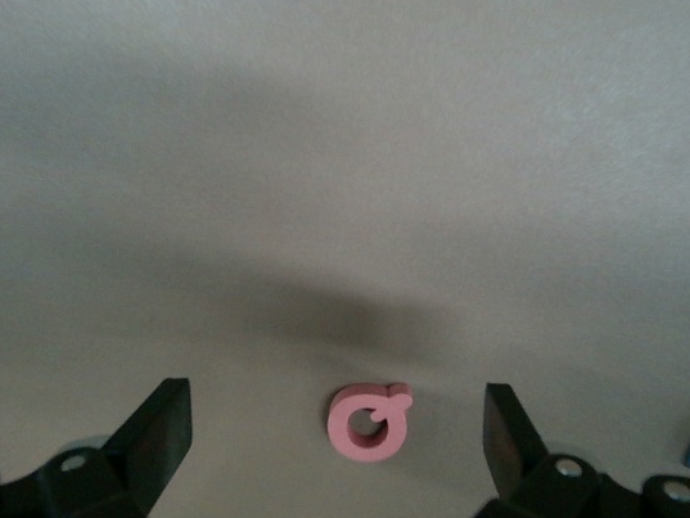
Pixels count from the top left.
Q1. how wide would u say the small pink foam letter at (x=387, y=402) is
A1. 32 mm

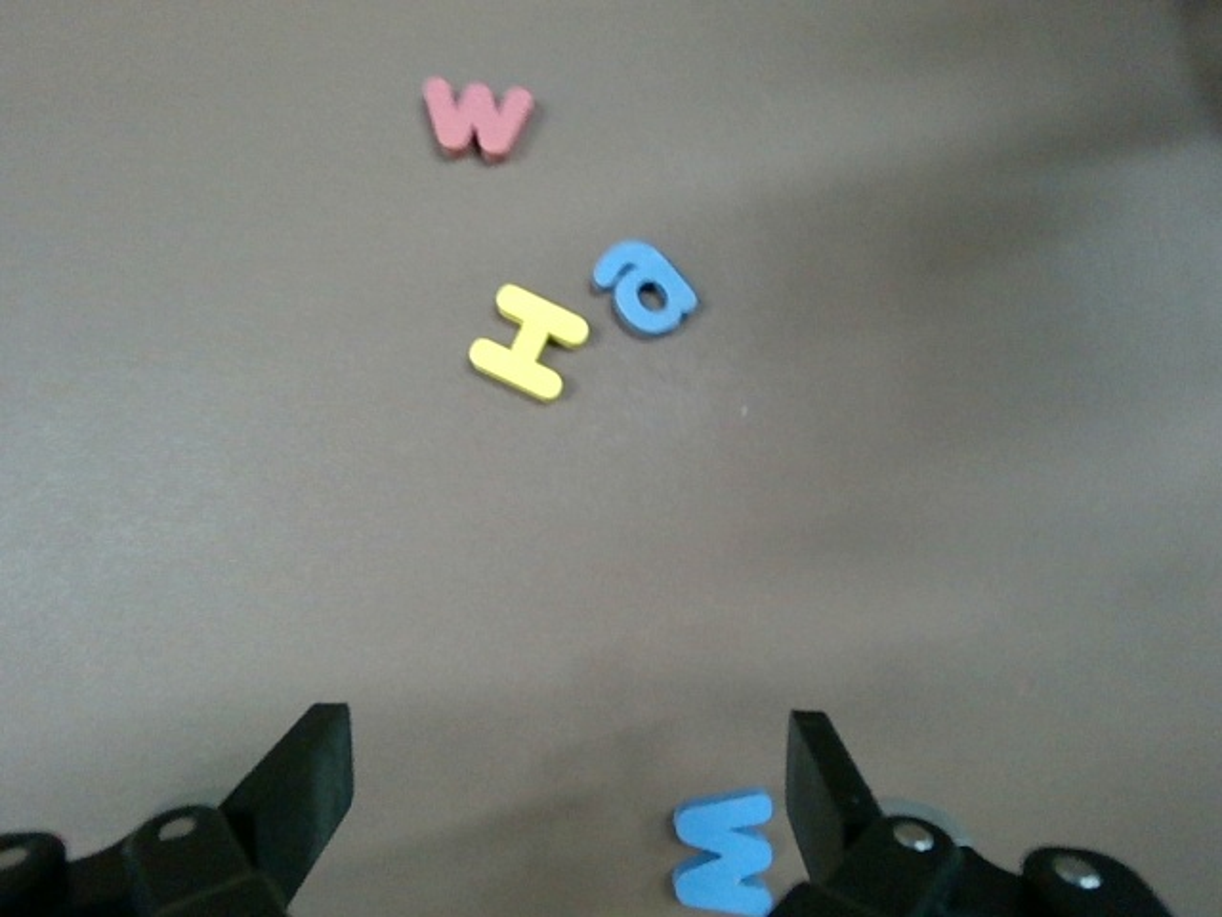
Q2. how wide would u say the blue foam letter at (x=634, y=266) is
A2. 24 mm

